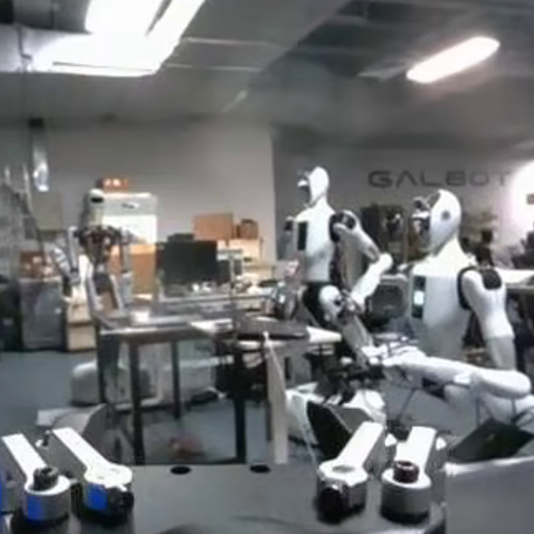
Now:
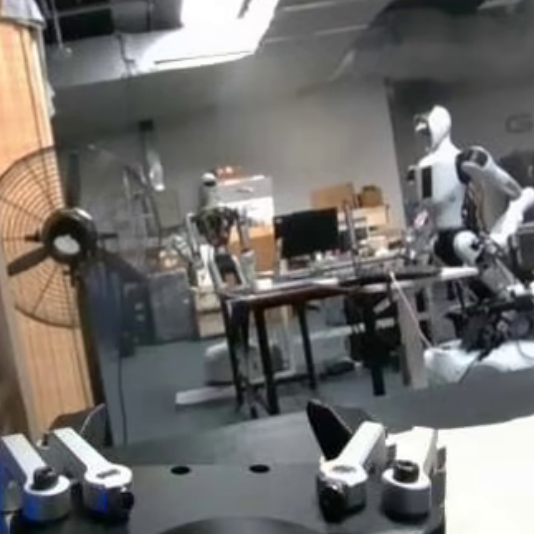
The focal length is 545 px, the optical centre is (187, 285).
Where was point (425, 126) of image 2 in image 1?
[306, 183]
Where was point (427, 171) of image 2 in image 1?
[303, 225]
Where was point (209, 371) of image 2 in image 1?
[74, 389]
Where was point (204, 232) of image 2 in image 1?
[84, 245]
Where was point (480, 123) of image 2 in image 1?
[348, 173]
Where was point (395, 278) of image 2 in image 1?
[269, 337]
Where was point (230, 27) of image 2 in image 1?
[135, 43]
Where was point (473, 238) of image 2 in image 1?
[337, 295]
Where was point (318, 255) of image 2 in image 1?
[195, 285]
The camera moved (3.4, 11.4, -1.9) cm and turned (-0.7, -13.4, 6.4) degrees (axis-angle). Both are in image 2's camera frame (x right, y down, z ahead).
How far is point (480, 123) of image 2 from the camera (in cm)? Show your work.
In image 1: (348, 173)
Lens distortion: small
Without the rotation = (348, 173) rotated by (0.7, 13.4, -6.4) degrees = (484, 127)
Disparity in x = 484 - 480 = 4 px, too small to triangulate
Depth by eye: about 694.8 cm
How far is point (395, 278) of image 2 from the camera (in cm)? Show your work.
In image 1: (269, 337)
Lens distortion: small
Without the rotation = (269, 337) rotated by (0.7, 13.4, -6.4) degrees = (412, 316)
Disparity in y = 316 - 278 = 38 px
Pixels from centre = 316 - 285 = 31 px
Depth = (focal length * move down - pixels from centre * move ahead) / disparity = (545 * 11.4 - 31 * (-1.9)) / 38 = (6213 - (-58.9)) / 38 = 6271.9 / 38 = 165.0 cm
